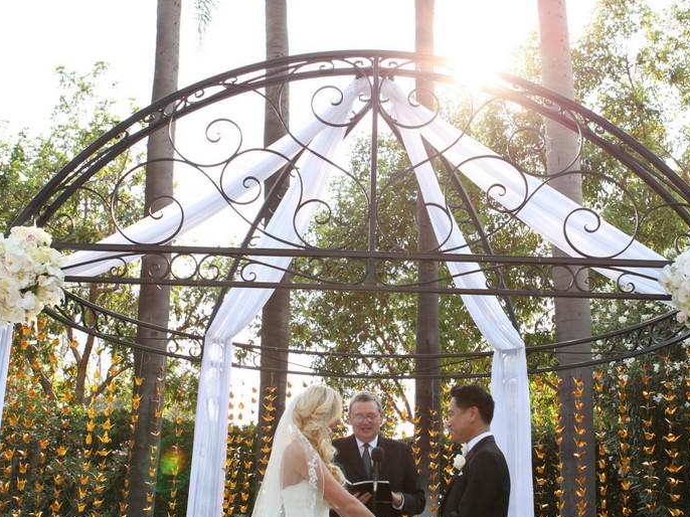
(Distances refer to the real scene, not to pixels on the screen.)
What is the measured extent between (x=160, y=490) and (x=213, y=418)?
4903 millimetres

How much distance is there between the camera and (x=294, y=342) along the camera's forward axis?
55.5 feet

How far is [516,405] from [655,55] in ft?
39.6

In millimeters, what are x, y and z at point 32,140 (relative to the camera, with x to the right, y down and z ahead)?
(-6450, -2441, 17261)

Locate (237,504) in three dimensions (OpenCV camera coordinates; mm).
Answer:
(-1306, 2997, 10206)

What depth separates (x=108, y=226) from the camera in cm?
1625

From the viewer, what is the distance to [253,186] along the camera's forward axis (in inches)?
215

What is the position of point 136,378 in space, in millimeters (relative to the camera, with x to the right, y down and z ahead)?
(-1946, 1121, 7801)

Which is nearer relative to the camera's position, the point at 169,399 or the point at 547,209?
the point at 547,209

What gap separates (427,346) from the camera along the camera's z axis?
28.1 feet

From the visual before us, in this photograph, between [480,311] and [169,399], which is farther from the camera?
[169,399]

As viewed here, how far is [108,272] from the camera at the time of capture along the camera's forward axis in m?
5.83

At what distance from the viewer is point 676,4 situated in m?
16.2

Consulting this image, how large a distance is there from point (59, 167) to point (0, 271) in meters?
13.2

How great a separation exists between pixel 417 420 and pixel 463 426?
3726 millimetres

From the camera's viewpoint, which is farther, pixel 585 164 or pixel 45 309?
pixel 585 164

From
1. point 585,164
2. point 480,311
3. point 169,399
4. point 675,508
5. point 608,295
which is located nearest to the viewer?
point 608,295

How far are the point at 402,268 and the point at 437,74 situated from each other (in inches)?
350

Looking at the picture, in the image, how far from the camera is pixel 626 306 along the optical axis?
9.03 metres

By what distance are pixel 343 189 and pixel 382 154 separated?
1098 mm

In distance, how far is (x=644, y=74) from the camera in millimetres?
16159

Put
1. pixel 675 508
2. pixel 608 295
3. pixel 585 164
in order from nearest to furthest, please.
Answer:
pixel 608 295 < pixel 675 508 < pixel 585 164

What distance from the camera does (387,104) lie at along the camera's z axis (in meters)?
6.09
